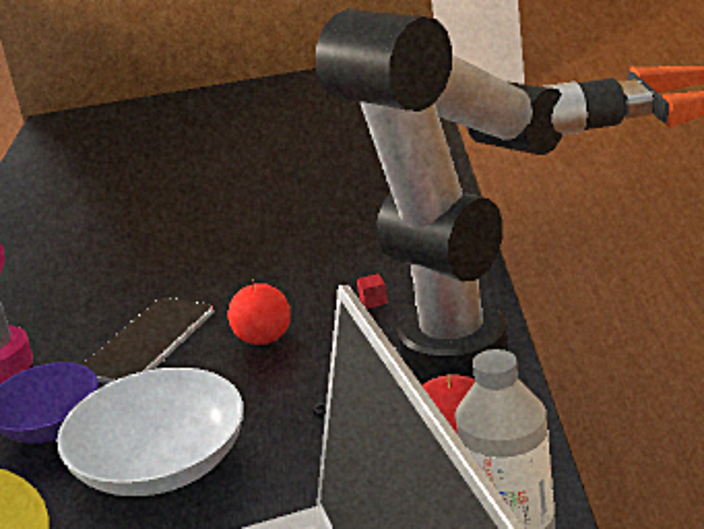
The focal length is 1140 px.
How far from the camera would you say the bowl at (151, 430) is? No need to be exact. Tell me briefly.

Roughly 1051 millimeters from the viewpoint.

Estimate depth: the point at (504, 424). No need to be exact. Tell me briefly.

822 millimeters, roughly.

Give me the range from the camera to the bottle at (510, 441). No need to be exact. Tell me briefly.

About 822 millimeters from the camera.

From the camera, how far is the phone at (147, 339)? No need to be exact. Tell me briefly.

Roughly 1190 millimeters from the viewpoint.

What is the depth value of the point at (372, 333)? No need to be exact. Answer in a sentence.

I'd estimate 780 millimeters.

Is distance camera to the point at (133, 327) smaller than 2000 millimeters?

yes

